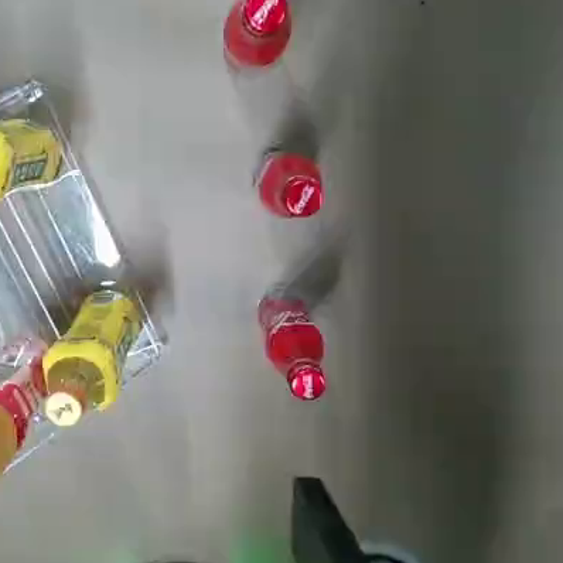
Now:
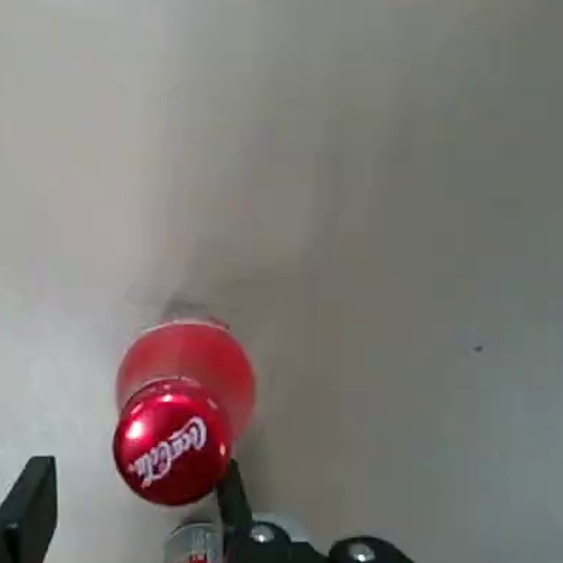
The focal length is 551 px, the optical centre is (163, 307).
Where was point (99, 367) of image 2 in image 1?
[196, 69]
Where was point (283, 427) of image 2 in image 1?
[310, 81]
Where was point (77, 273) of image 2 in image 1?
[173, 14]
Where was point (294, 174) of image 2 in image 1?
out of view
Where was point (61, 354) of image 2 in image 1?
[173, 67]
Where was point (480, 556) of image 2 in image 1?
[439, 135]
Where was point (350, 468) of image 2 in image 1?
[354, 98]
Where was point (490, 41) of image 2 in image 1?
out of view
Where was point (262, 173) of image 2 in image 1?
out of view
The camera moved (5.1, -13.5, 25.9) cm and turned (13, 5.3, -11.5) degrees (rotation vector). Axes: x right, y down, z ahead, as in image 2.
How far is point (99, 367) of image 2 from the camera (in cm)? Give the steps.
In image 1: (196, 69)
Lens distortion: small
Without the rotation = (196, 69) rotated by (-13, -5.3, 11.5) degrees = (176, 212)
Shift in y = 212 - 367 = -155 px
Pixels from centre = 212 - 307 = -95 px
Depth = (focal length * move down - pixels from centre * move ahead) / shift = (551 * (-13.5) - (-95) * 25.9) / (-155) = (-7438.5 - (-2460.5)) / (-155) = -4978 / (-155) = 32.1 cm
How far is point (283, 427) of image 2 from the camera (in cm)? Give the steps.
In image 1: (310, 81)
Lens distortion: small
Without the rotation = (310, 81) rotated by (-13, -5.3, 11.5) degrees = (277, 245)
Shift in y = 245 - 427 = -182 px
Pixels from centre = 245 - 307 = -62 px
Depth = (focal length * move down - pixels from centre * move ahead) / shift = (551 * (-13.5) - (-62) * 25.9) / (-182) = (-7438.5 - (-1605.8)) / (-182) = -5832.7 / (-182) = 32.0 cm
